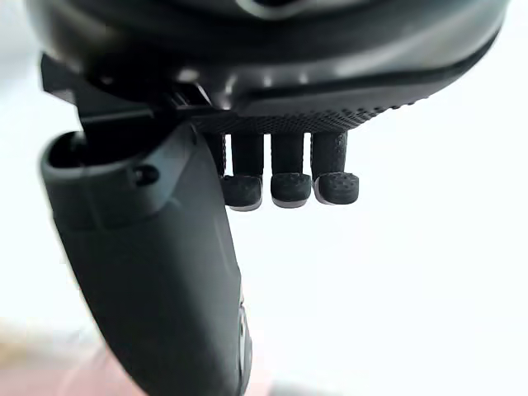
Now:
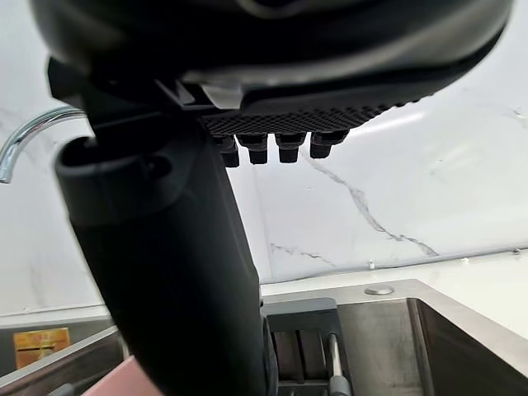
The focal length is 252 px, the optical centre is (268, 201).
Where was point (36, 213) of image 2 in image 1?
hidden
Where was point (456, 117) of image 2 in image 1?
[481, 204]
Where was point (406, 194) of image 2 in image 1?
[417, 264]
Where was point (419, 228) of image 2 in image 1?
[424, 302]
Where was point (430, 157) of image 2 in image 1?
[448, 235]
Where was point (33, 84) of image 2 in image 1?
hidden
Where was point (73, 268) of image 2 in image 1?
hidden
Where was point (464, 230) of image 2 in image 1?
[471, 317]
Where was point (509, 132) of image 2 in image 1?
out of view
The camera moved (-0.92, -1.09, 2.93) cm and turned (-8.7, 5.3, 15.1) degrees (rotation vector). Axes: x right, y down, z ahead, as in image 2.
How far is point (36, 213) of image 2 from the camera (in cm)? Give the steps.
Match in image 1: hidden, so can't triangulate
Depth by eye ~ 50.7 cm
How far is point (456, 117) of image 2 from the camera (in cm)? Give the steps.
Match in image 1: (481, 204)
Lens distortion: small
With the camera's turn undone = (481, 204) rotated by (8.7, -5.3, -15.1) degrees = (438, 117)
Disparity in x = 438 - 456 = -18 px
Pixels from centre = 438 - 268 = 170 px
Depth = (focal length * move right - pixels from centre * move ahead) / disparity = (252 * (-0.92) - 170 * 2.93) / (-18) = (-231.84 - 498.1) / (-18) = -729.94 / (-18) = 40.6 cm
